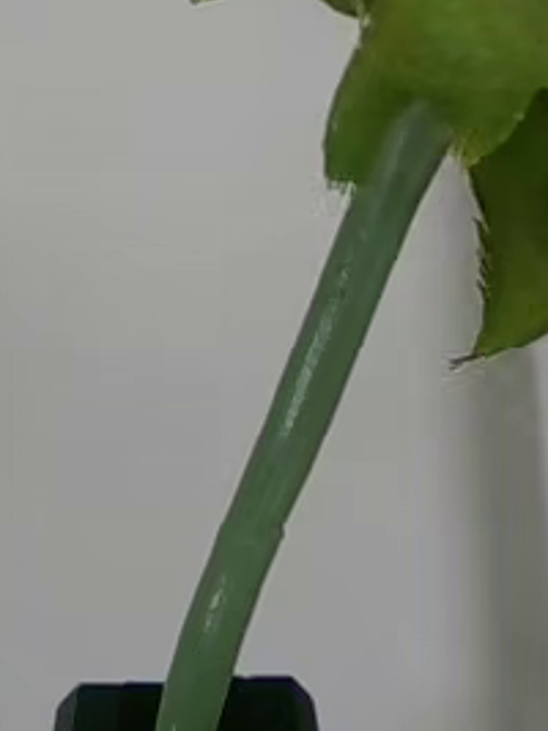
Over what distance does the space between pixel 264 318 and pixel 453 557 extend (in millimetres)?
104

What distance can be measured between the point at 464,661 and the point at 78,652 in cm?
13.2

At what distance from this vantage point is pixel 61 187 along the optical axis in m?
0.347

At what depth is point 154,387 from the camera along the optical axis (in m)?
0.366

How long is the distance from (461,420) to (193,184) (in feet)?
0.391

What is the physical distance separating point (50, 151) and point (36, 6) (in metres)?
0.048

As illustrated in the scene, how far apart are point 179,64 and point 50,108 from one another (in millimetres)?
45

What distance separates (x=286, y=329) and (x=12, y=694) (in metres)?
0.160

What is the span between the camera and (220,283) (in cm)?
35.8

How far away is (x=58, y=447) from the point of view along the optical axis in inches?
14.54

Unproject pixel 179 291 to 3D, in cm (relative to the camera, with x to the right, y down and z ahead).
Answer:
(-3.1, -2.5, 35.8)

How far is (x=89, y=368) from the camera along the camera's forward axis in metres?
0.363

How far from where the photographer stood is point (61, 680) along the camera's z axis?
0.390 m

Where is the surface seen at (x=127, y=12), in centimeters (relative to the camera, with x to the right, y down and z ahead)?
(-4.7, -11.4, 33.4)

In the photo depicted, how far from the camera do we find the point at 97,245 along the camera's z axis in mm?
353

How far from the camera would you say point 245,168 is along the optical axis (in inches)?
13.74

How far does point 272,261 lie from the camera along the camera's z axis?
357 millimetres

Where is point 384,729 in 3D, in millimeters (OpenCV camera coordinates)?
(37, 123, 401)
